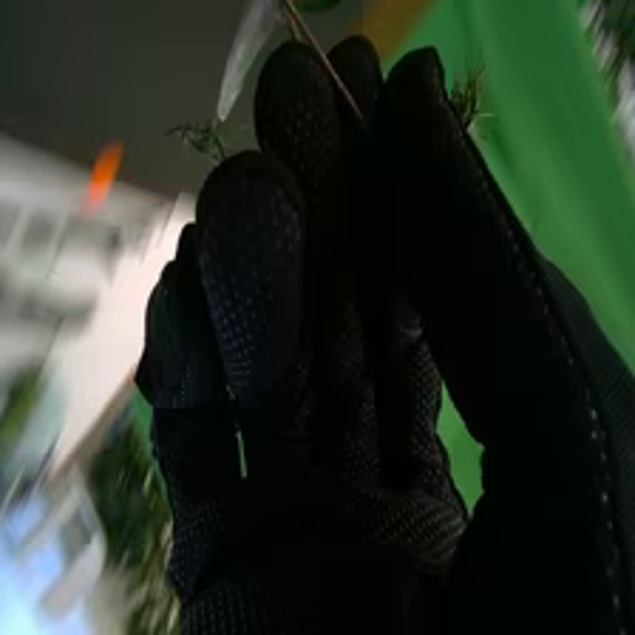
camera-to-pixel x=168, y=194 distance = 9.9 in
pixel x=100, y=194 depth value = 7.9 in
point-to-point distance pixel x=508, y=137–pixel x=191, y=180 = 50.4 in
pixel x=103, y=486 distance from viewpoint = 101.9 in
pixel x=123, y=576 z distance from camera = 101.3 in
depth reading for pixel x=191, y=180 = 10.3 in
